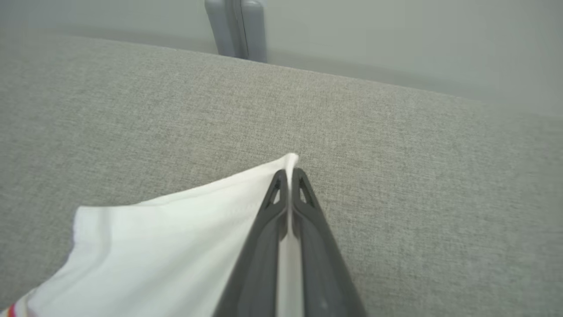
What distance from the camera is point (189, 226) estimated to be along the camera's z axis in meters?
0.12

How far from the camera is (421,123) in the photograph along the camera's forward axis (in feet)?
0.51

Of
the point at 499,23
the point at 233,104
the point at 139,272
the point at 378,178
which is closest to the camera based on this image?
the point at 139,272

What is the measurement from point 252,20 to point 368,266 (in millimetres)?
451

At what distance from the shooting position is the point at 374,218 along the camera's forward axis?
124 millimetres

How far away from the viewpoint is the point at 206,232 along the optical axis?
11.7 cm

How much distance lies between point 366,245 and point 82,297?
0.478ft

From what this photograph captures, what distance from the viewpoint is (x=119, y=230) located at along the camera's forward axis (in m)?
0.12

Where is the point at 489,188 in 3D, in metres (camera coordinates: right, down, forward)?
(0.134, 0.019, 0.135)

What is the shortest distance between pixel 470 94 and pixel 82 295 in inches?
25.06

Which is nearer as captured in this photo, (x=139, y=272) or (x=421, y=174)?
(x=139, y=272)

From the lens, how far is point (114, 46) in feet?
0.60

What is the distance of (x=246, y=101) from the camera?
6.23 inches

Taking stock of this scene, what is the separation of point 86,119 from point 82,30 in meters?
0.57

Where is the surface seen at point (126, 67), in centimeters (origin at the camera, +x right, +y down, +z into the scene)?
(-12.3, -7.2, 17.0)

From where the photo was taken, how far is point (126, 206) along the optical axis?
119 millimetres

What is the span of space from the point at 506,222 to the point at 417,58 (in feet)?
1.27

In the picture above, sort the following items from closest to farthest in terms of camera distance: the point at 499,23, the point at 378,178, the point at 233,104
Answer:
the point at 378,178, the point at 233,104, the point at 499,23

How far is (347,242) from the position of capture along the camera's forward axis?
117 mm

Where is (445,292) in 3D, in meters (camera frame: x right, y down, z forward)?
(0.086, 0.070, 0.110)

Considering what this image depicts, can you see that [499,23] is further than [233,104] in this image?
Yes

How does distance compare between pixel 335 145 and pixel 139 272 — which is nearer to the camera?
pixel 139 272

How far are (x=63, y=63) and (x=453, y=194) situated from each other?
305 mm
